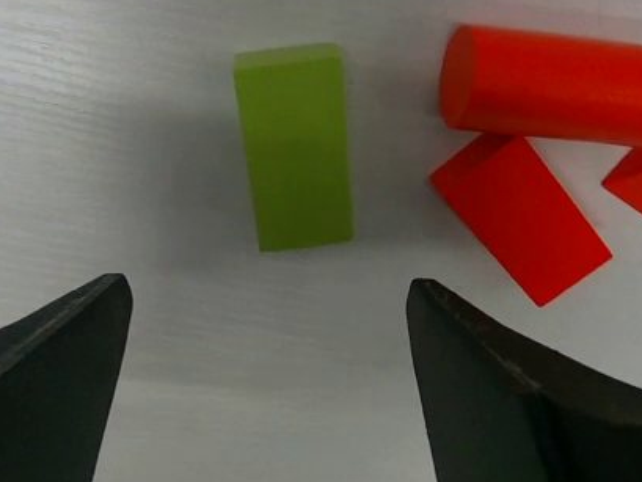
Is the lime-green block seen at <295, 146> more than 30 centimetres from where the picture was taken?
Answer:
No
Between the red cylinder seen at <561, 85> and the red rectangular block seen at <520, 219>, how far is it? (in cm) Leave out the unit.
Answer:
4.0
What's the distance to the red rectangular block seen at <520, 219> from the camera position? (in cm) Leave out the unit.
Answer:
16.5
So how far away from us is the point at <421, 286> in this picture? (in cm) Leave out the unit.
Answer:
14.3
please estimate depth for the red cylinder seen at <561, 85>
(in cm) Leave out the unit.
Answer:
13.7
